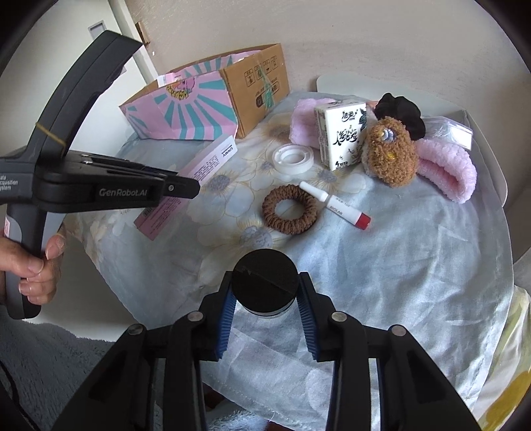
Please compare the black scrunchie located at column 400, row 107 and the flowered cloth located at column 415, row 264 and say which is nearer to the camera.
Going with the flowered cloth.
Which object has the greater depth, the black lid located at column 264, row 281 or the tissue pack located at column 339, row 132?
It's the tissue pack.
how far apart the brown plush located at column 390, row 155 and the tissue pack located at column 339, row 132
It's about 48 millimeters.
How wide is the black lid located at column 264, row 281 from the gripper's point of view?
Around 34 millimeters, I'd say.
